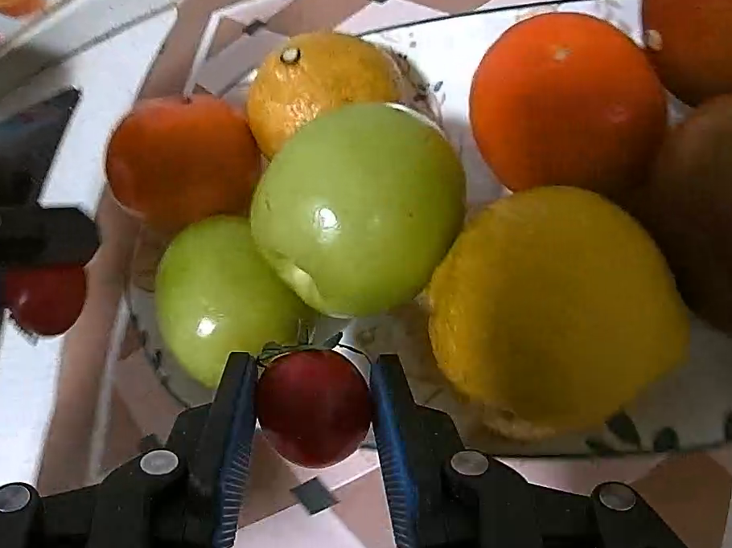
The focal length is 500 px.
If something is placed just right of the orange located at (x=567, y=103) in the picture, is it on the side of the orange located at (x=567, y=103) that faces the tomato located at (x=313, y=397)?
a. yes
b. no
b.
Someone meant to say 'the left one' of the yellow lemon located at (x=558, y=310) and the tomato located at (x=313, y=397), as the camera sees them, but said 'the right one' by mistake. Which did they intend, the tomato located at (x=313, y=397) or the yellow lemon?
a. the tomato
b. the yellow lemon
a.
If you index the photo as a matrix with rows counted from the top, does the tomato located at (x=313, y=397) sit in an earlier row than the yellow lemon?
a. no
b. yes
a.
